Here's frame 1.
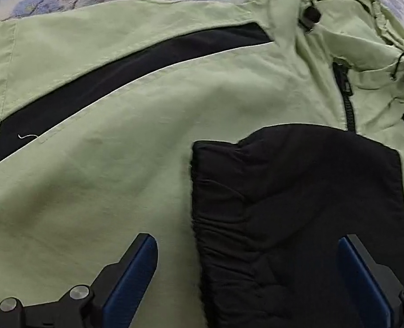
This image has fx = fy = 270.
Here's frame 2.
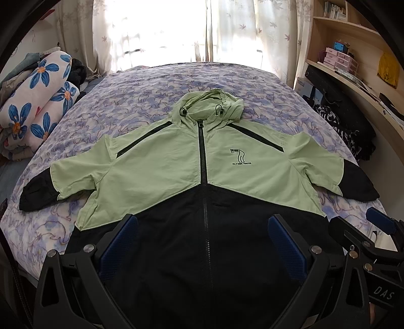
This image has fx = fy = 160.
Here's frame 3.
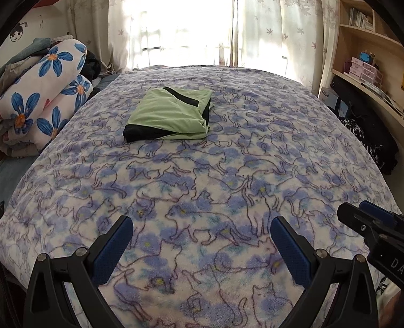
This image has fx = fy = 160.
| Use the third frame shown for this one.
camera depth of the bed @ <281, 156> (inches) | 17.4 |
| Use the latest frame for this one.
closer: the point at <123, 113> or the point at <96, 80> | point at <123, 113> |
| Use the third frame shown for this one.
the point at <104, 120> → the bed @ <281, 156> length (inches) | 26.1 |
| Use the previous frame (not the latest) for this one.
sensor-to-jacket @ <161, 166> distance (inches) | 14.8 |
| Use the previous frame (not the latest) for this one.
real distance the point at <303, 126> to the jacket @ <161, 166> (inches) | 22.1 |
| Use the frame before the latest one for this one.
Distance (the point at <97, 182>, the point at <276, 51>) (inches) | 58.4 |
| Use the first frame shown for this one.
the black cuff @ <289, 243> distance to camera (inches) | 5.5 |
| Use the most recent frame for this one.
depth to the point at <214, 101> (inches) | 25.9 |
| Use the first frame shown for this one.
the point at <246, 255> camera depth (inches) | 5.1 |
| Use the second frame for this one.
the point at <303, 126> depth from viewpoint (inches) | 20.4 |
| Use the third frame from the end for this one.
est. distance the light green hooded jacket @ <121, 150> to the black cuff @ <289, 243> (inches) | 4.0 |
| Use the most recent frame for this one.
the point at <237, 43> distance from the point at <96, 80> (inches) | 46.6 |
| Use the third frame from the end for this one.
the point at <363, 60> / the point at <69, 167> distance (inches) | 10.7 |
